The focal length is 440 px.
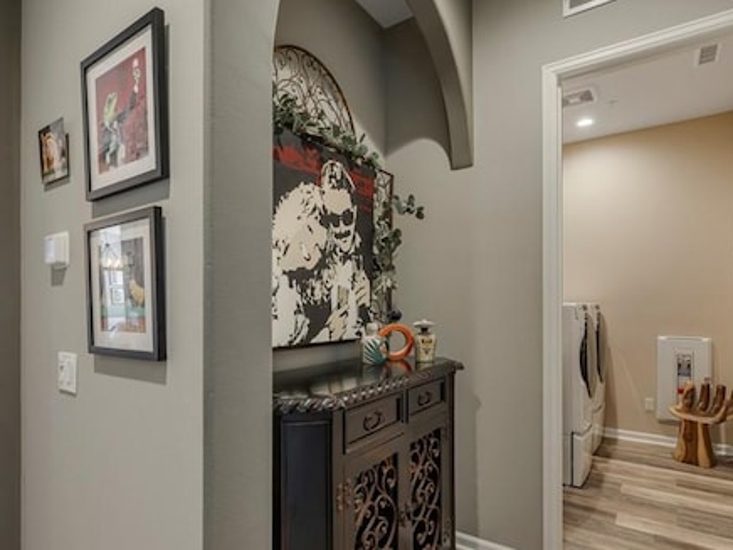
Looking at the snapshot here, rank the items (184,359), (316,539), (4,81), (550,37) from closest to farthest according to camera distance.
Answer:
(184,359), (316,539), (4,81), (550,37)

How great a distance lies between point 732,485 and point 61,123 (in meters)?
4.60

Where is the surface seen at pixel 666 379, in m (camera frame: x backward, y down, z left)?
(-4.13, 0.97, -2.75)

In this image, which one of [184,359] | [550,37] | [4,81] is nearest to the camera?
[184,359]

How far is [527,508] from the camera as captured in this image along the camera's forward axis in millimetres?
2191

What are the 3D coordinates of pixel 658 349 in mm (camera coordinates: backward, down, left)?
(-4214, 706, -2710)

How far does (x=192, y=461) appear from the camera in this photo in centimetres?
98

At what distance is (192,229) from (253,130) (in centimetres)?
29

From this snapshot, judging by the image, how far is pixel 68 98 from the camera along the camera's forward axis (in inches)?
57.1

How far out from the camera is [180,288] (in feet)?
3.42

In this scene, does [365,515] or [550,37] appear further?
[550,37]

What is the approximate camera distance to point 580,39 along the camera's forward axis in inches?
87.9

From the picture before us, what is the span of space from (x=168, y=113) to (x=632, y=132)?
464cm

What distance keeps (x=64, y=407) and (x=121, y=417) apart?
38cm

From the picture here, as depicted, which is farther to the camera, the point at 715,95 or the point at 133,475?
the point at 715,95

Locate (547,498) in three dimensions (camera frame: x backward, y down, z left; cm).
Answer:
(-214, 110, -88)

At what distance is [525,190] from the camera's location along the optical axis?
2293mm

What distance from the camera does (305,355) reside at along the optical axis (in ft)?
6.88

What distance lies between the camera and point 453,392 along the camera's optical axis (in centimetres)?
216

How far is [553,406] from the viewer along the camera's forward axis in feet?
7.07

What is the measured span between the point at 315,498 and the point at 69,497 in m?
0.81

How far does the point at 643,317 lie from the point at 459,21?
3.40 metres
